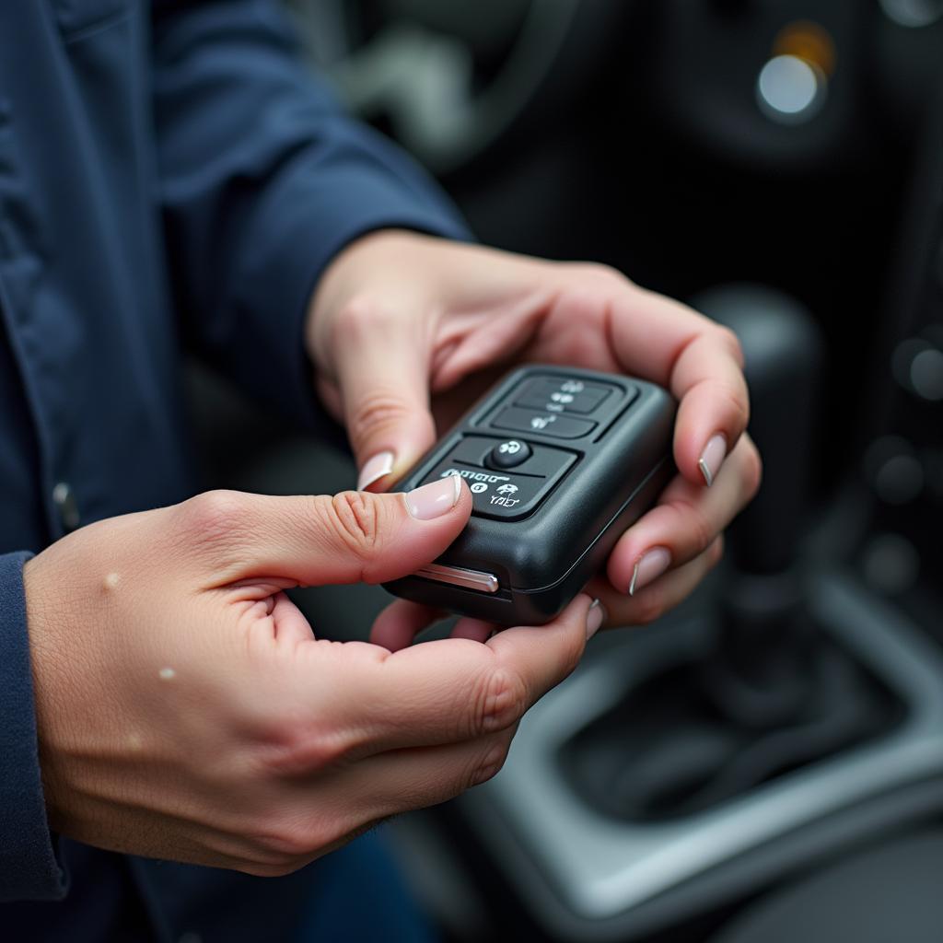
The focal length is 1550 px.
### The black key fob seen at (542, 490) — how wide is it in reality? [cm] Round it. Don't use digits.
five centimetres

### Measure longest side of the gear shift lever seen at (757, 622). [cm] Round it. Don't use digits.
twenty-one centimetres

